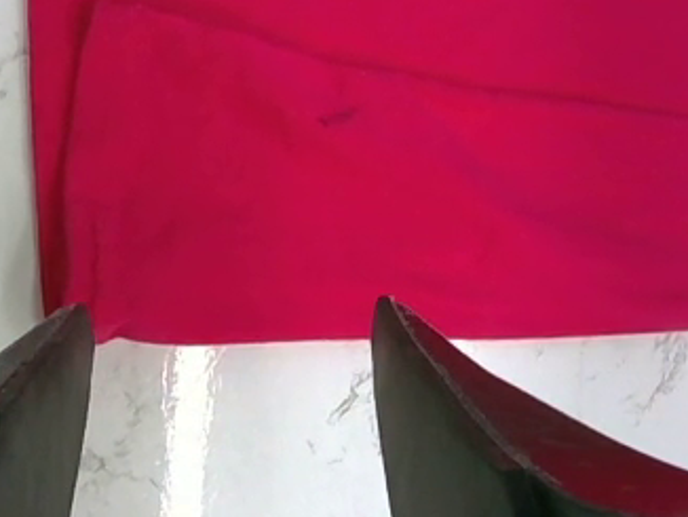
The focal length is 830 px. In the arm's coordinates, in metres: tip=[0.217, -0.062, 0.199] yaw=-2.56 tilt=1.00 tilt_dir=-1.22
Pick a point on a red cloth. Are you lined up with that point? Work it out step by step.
Red cloth: pixel (444, 11)
Going straight down, the gripper lands at: (69, 305)
Gap right in the image ~ 0.172 m
Gap up in the image ~ 0.138 m
Image right, in the arm's axes = (cos(yaw), sin(yaw)) = (cos(-2.56), sin(-2.56)) = (-0.836, -0.549)
Image up, in the arm's axes = (-sin(yaw), cos(yaw)) = (0.549, -0.836)
Move = gap right * image right + gap up * image up = 0.172 * (-0.836, -0.549) + 0.138 * (0.549, -0.836) = (-0.068, -0.210) m
New position = tip + move = (0.217, -0.062) + (-0.068, -0.210) = (0.149, -0.272) m
Length of the move = sqrt((-0.068)**2 + (-0.210)**2) = 0.221 m
Lined up (within 0.02 m)? 0.221 >= 0.02, so no
